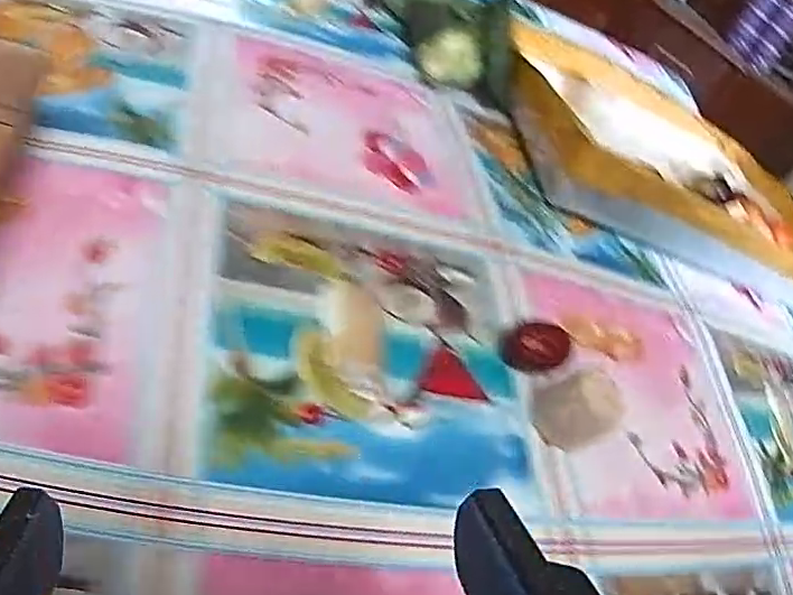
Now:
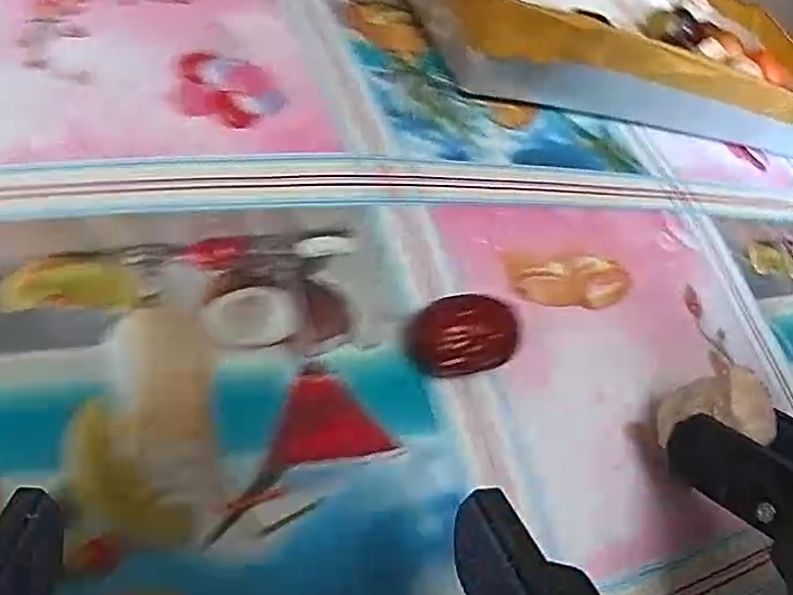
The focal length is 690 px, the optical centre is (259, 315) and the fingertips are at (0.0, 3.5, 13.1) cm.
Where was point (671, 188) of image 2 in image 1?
[683, 302]
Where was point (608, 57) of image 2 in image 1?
[656, 200]
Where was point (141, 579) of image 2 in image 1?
[336, 433]
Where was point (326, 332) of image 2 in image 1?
[452, 325]
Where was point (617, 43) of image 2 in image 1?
[664, 191]
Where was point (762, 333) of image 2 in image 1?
[732, 412]
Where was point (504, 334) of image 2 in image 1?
[559, 355]
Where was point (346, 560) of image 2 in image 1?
[456, 455]
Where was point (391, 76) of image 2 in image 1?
[502, 181]
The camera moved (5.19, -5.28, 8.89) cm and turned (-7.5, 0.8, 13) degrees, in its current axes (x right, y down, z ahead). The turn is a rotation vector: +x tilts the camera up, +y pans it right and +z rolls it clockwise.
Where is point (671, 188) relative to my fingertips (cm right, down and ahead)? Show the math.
In image 1: (683, 302)
Lens distortion: significant, but it mostly cancels in the depth
Without the rotation = (683, 302) rotated by (7.5, -0.8, -13) degrees = (654, 116)
Parallax in y = 116 - 188 = -72 px
Pixels from centre = 116 - 315 = -199 px
Depth = (focal length * move down - pixels from centre * move ahead) / parallax = (690 * (-5.28) - (-199) * 8.89) / (-72) = (-3643.2 - (-1769.11)) / (-72) = -1874.09 / (-72) = 26.0 cm
Right of the camera ≈ 18.0 cm
Down from the camera ≈ -5.5 cm
Offset = (right, down, depth) - fingertips = (18.0, -5.5, 26.0) - (0.0, 3.5, 13.1) = (18.0, -9.0, 12.9) cm
Would the fingertips close on that exact spot? no
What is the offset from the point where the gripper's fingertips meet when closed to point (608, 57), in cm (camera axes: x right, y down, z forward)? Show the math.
In image 1: (656, 200)
Lens distortion: significant, but it mostly cancels in the depth
Without the rotation = (656, 200) rotated by (7.5, -0.8, -13) degrees = (611, 17)
Parallax in y = 17 - 57 = -40 px
Pixels from centre = 17 - 315 = -298 px
Depth = (focal length * move down - pixels from centre * move ahead) / parallax = (690 * (-5.28) - (-298) * 8.89) / (-40) = (-3643.2 - (-2649.22)) / (-40) = -993.98 / (-40) = 24.8 cm
Right of the camera ≈ 14.6 cm
Down from the camera ≈ -10.8 cm
Offset = (right, down, depth) - fingertips = (14.6, -10.8, 24.8) - (0.0, 3.5, 13.1) = (14.6, -14.3, 11.7) cm
Would the fingertips close on that exact spot? no
